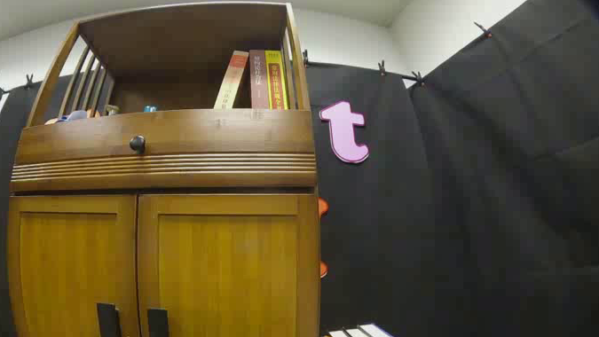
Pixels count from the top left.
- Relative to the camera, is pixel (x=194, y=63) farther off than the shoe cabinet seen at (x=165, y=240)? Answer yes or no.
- yes
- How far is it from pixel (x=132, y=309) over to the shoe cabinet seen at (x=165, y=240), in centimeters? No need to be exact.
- approximately 14 centimeters
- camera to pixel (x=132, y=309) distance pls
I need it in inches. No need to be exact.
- approximately 13 inches
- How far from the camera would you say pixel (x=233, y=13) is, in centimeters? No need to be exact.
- approximately 65 centimeters
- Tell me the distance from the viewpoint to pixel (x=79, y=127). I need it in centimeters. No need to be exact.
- approximately 40 centimeters
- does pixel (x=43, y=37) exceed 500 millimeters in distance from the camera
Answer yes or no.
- yes
